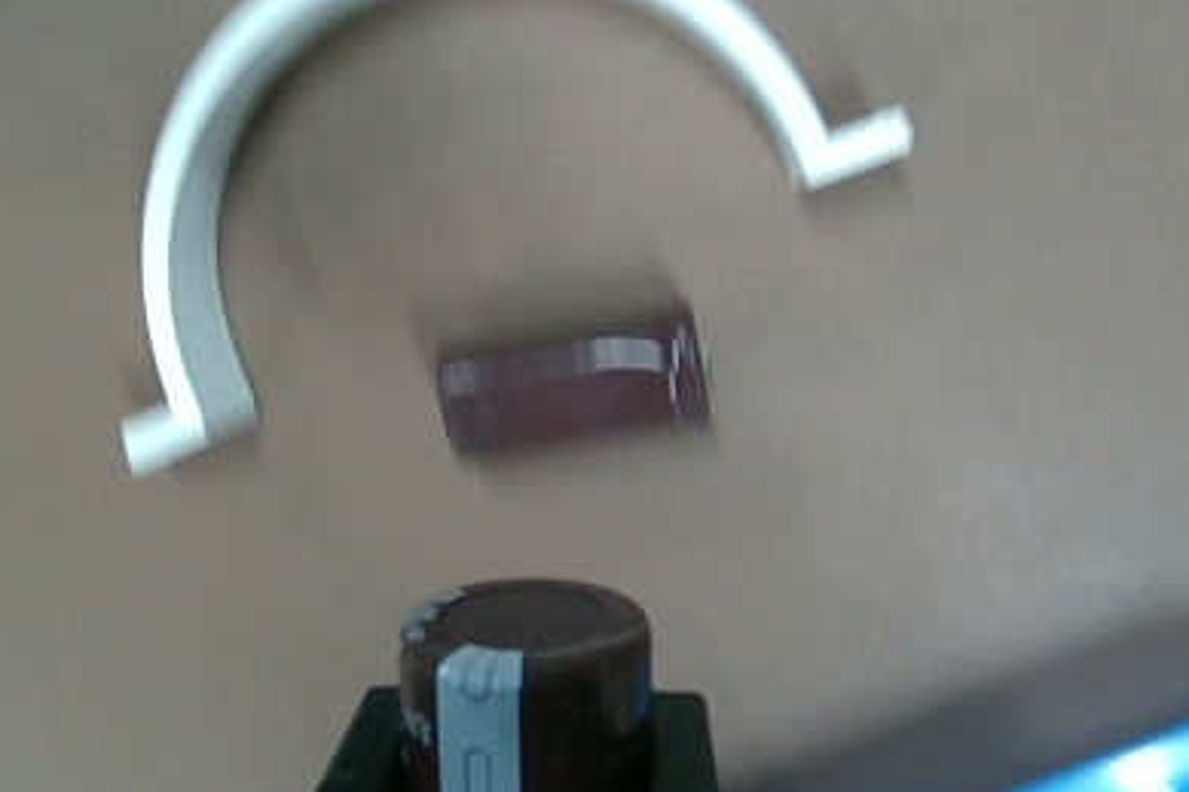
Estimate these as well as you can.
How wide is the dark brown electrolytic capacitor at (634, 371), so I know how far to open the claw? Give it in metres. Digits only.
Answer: 0.02
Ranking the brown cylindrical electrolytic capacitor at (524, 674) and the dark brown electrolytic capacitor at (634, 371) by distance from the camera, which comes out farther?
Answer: dark brown electrolytic capacitor
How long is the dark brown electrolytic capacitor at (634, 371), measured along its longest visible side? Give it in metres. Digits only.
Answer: 0.06
